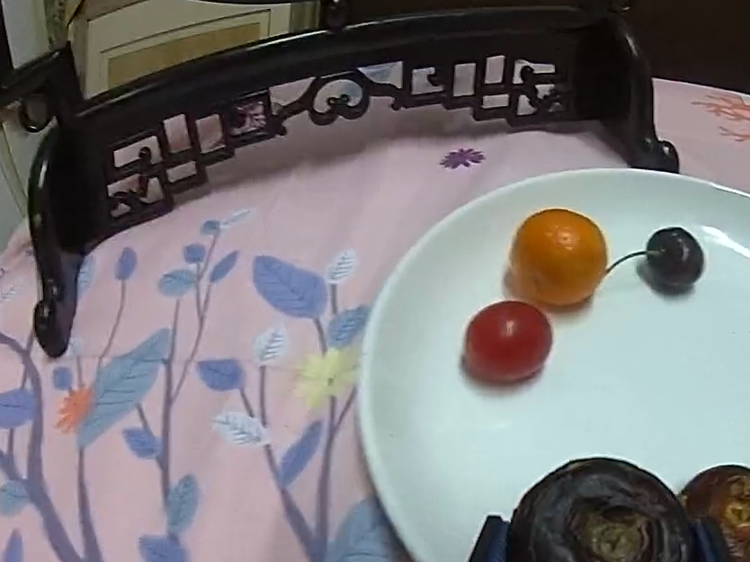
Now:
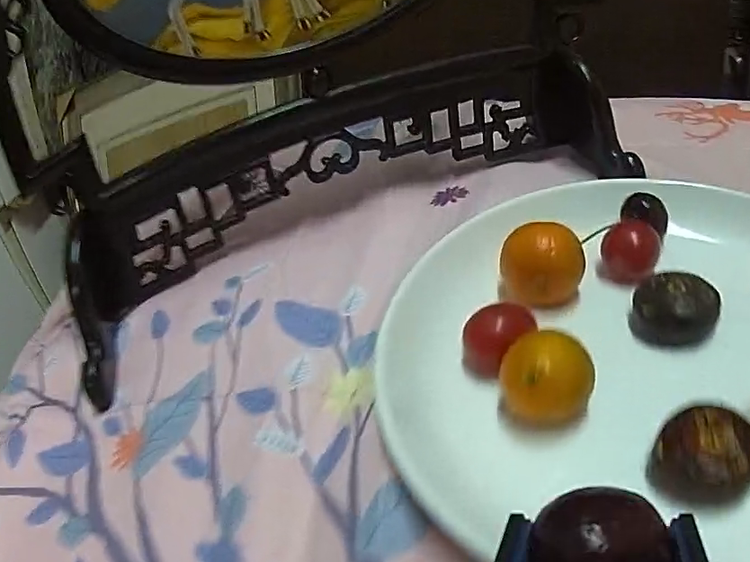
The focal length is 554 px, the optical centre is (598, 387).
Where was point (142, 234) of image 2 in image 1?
[119, 160]
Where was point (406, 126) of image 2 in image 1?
[426, 75]
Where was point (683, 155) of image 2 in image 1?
[718, 152]
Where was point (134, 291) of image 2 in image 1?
[104, 223]
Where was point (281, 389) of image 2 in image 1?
[249, 364]
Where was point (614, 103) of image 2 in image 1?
[656, 85]
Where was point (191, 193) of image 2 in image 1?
[178, 121]
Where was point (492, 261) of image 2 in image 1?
[503, 244]
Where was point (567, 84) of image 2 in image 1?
[609, 57]
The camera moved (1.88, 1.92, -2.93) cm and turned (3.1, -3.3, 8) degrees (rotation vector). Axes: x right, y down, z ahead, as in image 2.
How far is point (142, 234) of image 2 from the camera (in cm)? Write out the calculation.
In image 1: (119, 160)
Lens distortion: too large to triangulate
Depth ~ 25.1 cm
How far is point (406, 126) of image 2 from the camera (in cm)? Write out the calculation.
In image 1: (426, 75)
Lens distortion: too large to triangulate
Depth ~ 32.5 cm
